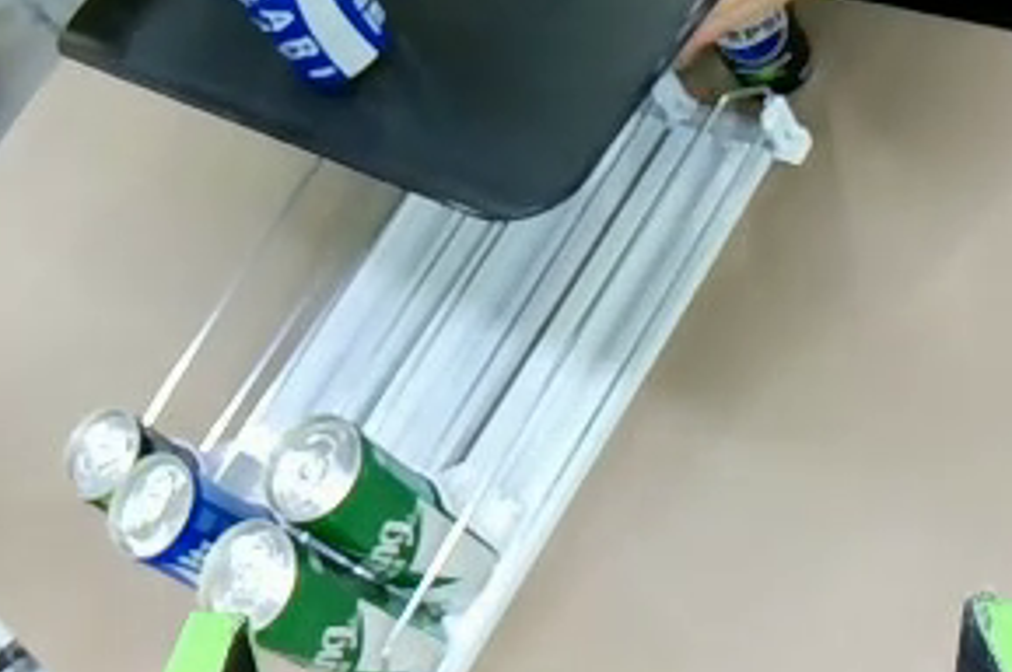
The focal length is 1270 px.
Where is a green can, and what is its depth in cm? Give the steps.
Pixel: (337, 488)
Endpoints: (351, 557), (408, 473)
Apparent span = √((408 - 351)² + (557 - 473)²) = 102 px
Physical span ≈ 4.5 cm
Depth = focal length × physical span / apparent span = 1270 × 4.5 / 102 = 56.0 cm
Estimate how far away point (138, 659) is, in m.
0.680
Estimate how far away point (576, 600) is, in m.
0.603
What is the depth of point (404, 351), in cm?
71.9
